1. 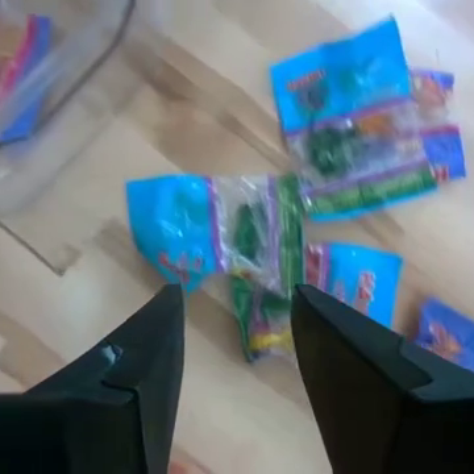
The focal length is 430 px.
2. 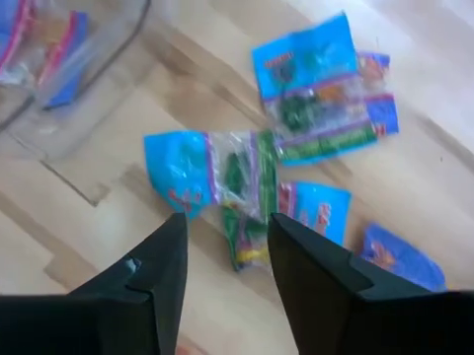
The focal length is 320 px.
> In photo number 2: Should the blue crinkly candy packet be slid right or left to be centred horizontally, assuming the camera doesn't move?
left
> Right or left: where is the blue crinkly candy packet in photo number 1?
right
